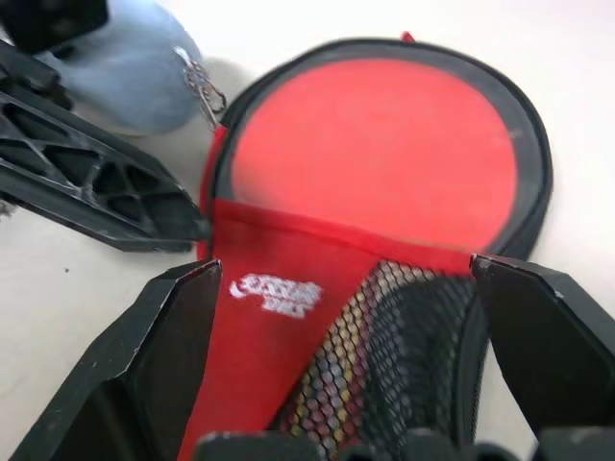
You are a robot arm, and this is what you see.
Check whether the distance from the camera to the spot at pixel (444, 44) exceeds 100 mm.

yes

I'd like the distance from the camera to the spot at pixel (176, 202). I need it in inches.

About 4.4 in from the camera.

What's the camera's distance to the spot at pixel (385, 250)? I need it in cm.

I'd say 15.8 cm.

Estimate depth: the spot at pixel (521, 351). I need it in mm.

The spot at pixel (521, 351) sits about 79 mm away.

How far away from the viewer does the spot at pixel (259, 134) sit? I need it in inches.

Roughly 7.8 in.

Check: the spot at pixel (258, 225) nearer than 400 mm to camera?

yes

